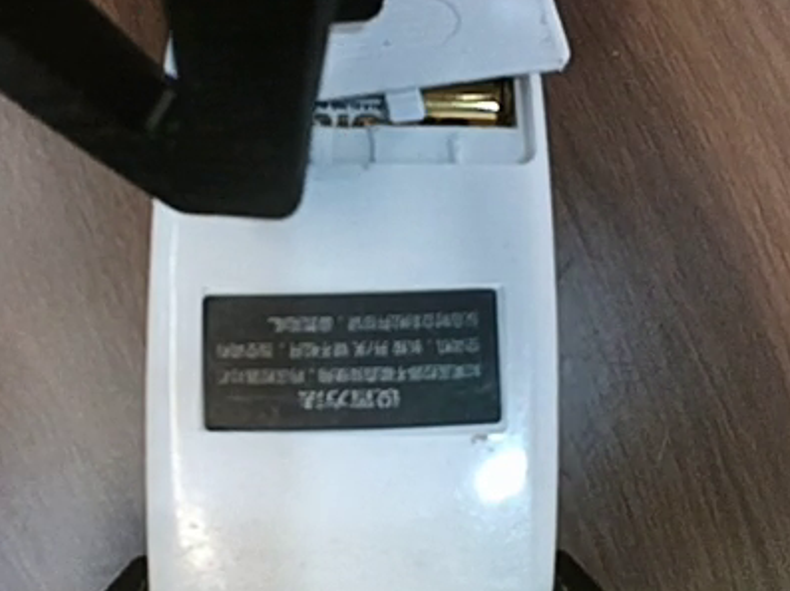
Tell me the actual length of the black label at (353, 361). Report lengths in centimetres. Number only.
4

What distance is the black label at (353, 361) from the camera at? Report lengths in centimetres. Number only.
8

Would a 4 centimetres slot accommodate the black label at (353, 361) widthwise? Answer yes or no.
yes

